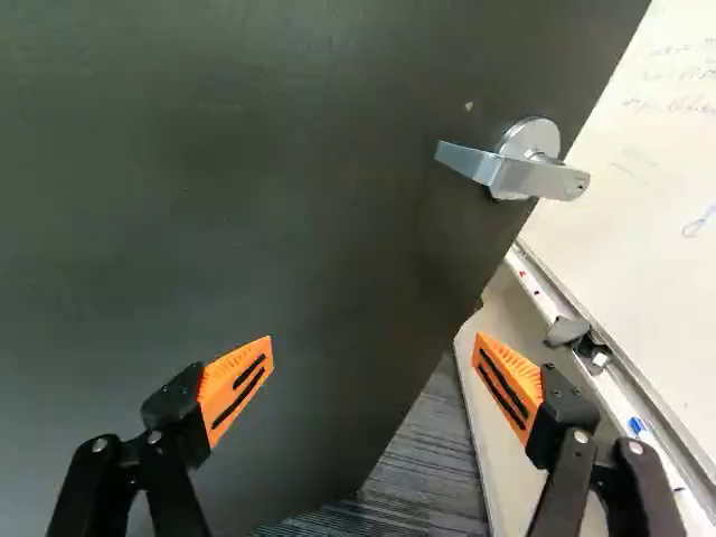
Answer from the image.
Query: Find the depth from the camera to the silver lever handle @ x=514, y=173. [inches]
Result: About 8.1 in
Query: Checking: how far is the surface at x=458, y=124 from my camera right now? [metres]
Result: About 0.236 m
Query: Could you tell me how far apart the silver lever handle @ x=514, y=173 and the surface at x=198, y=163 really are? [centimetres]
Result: About 23.3 cm
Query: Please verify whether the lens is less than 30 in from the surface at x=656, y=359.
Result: Yep
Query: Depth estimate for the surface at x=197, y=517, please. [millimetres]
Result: About 77 mm
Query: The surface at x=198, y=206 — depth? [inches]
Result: About 8.0 in
